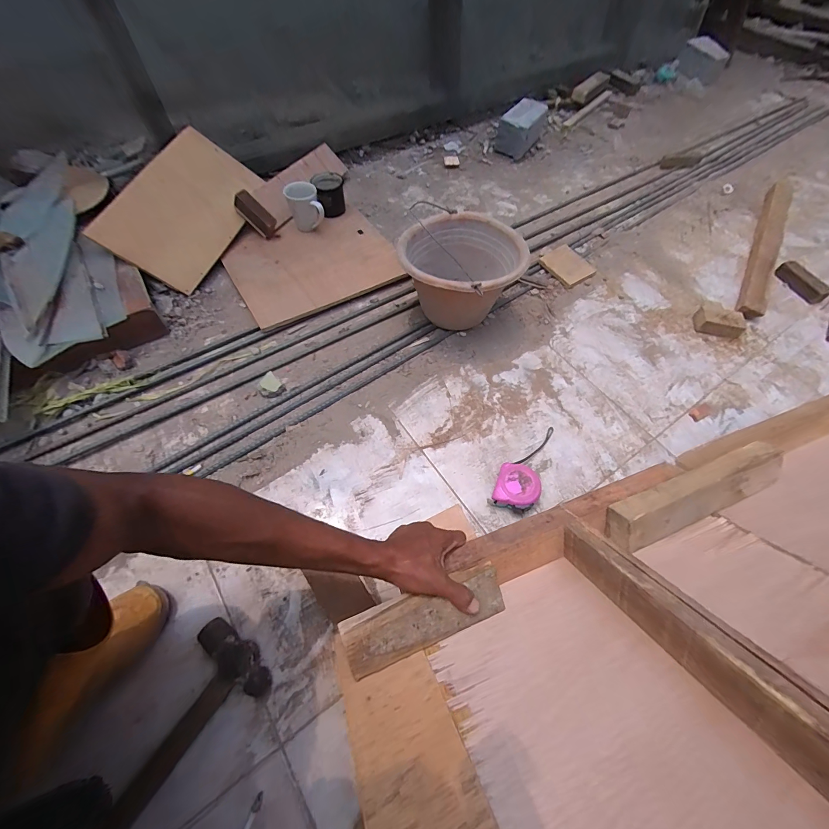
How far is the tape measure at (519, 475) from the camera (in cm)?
68.2
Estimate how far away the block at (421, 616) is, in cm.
41.8
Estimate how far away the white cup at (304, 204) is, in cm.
98.5
